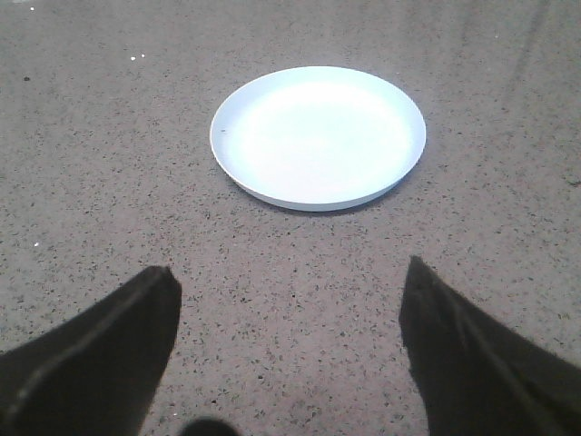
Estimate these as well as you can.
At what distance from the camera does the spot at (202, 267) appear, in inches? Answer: Estimated at 12.4 in.
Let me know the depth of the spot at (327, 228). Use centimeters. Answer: Somewhere near 33.3 cm.
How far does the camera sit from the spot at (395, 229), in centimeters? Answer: The depth is 33.0 cm.
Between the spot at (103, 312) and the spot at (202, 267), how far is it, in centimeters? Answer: Just about 23.1 cm.
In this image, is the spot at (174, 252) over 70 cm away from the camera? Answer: No
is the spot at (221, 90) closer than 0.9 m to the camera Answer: Yes
